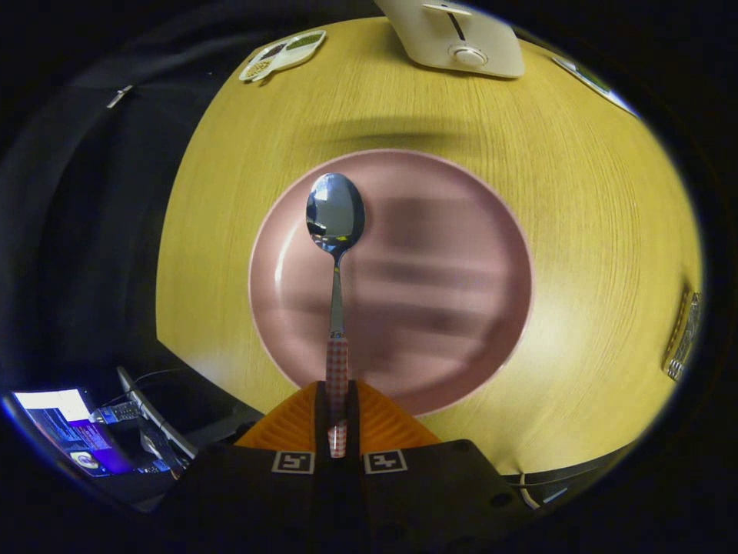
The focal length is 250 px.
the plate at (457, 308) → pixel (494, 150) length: 149 mm
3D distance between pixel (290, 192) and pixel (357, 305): 117 mm
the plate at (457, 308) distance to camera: 171 mm
